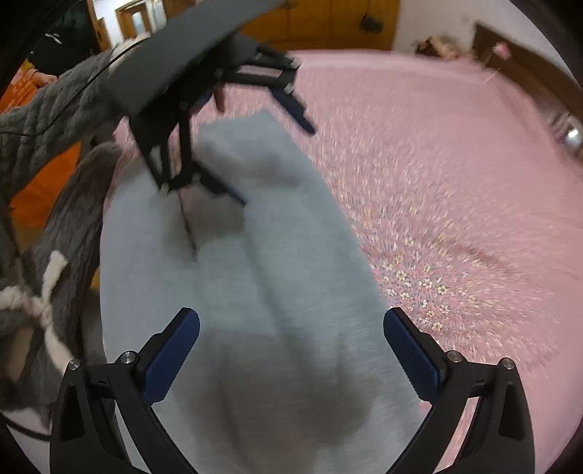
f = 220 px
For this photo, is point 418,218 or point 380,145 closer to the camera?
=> point 418,218
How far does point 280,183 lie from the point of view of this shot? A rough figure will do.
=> 10 in
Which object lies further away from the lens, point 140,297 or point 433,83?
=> point 433,83
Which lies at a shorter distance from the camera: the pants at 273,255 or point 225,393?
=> point 225,393
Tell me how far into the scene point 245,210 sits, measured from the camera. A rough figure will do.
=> 10 in
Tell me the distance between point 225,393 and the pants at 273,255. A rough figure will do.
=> 6 in
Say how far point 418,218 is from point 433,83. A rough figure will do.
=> 28 in
